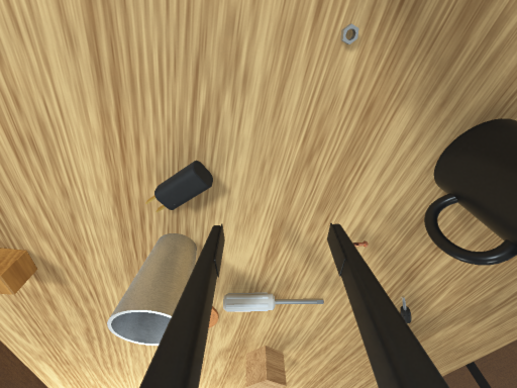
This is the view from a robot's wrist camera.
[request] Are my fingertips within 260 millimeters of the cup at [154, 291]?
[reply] Yes
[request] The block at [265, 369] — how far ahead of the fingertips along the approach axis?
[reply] 46 millimeters
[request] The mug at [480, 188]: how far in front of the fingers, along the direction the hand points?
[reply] 33 millimeters
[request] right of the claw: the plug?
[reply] No
